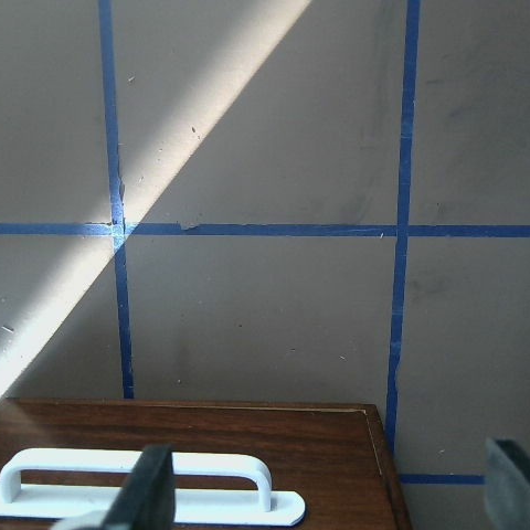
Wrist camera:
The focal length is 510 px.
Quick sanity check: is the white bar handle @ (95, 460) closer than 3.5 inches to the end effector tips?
No
